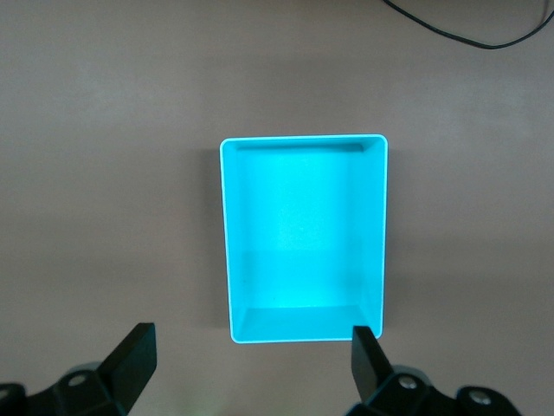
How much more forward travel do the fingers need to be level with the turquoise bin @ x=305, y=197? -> 43.6 cm
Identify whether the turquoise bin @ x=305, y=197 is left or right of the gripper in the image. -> Right
